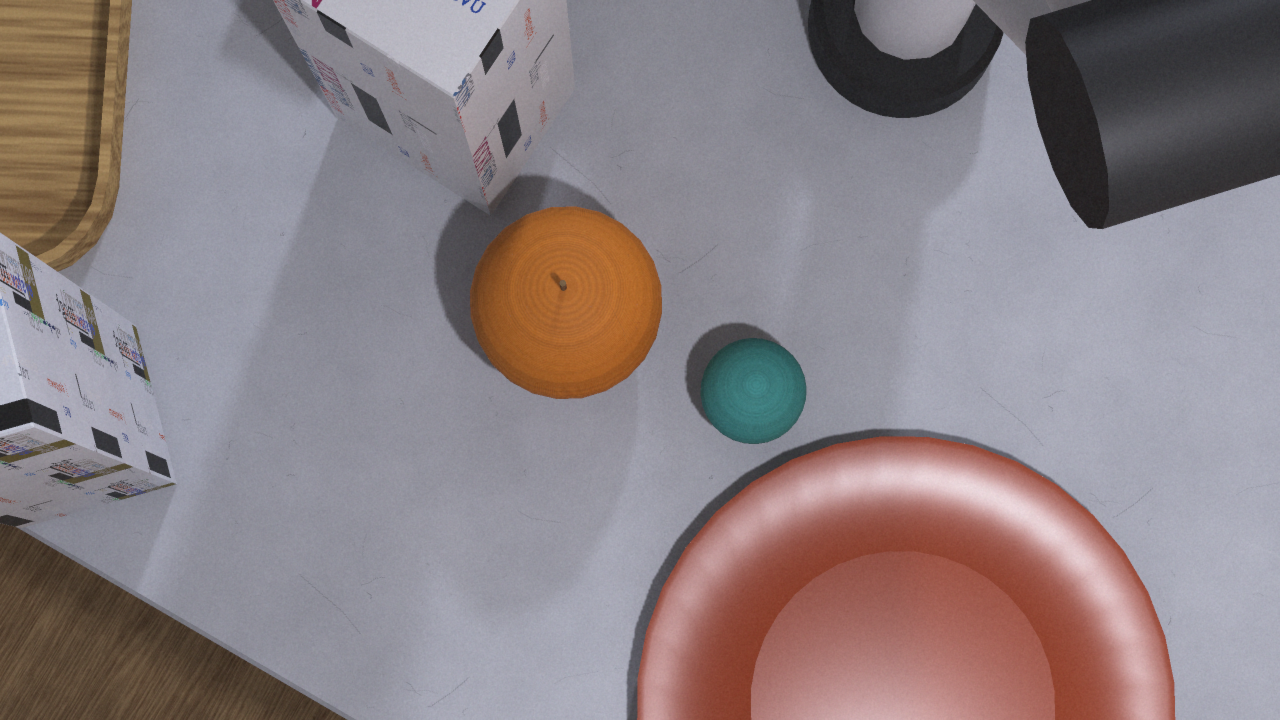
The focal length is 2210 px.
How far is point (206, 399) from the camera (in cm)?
91.3
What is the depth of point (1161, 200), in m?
0.586
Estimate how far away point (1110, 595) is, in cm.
89.0
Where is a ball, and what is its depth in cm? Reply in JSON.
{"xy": [753, 391], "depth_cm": 87.1}
